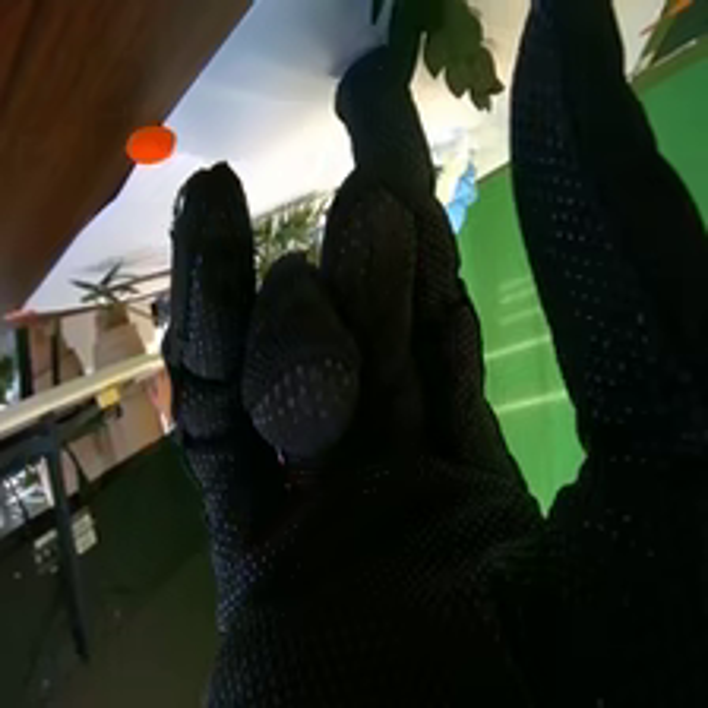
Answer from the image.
farther from camera (point <36, 655> vs point <124, 469>) ... point <124, 469>
farther of point <254, 67> and point <336, 83> ... point <336, 83>
point <184, 602> camera distance ... 72 cm
range to point <548, 358> ... 84 cm
camera range to point <554, 434> ... 86 cm
distance between point <254, 67> and point <554, 434> ... 92 cm
point <184, 602> ↔ point <336, 83> distance ... 76 cm
measured distance point <548, 358> to point <124, 469> ... 91 cm
